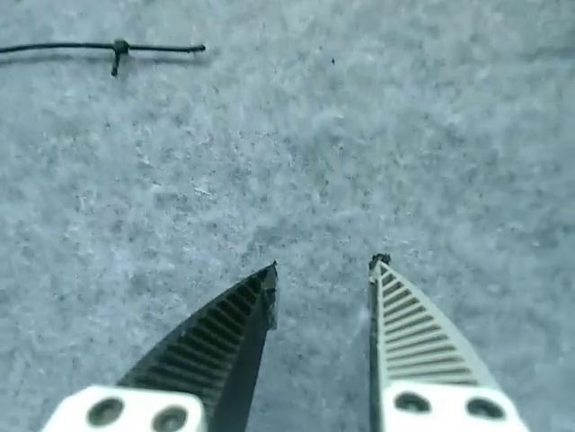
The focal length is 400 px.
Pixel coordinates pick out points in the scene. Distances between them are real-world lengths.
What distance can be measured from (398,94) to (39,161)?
0.451ft

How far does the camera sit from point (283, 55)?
5.68 inches

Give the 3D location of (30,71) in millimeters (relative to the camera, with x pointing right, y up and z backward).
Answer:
(-104, 59, -165)

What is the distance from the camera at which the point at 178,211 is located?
14.5cm

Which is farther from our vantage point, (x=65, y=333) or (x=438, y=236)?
(x=65, y=333)

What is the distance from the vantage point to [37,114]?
162mm

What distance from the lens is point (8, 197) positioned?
160mm

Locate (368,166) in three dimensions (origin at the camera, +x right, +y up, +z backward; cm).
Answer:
(2.7, 1.7, -13.4)

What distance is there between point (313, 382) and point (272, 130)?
0.085 metres

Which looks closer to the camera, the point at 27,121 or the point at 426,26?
the point at 426,26

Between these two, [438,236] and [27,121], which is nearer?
[438,236]

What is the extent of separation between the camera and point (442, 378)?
0.271 feet

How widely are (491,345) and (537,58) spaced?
0.091m

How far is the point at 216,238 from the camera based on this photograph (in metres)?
0.142

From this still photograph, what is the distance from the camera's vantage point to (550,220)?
123 millimetres

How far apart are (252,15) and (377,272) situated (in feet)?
0.333

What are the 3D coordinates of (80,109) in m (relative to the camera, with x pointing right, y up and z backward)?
(-0.080, 0.041, -0.158)

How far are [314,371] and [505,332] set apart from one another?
0.059 meters

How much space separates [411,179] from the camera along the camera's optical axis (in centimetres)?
13.1

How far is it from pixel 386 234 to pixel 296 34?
7.7 cm

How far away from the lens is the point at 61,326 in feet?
0.492
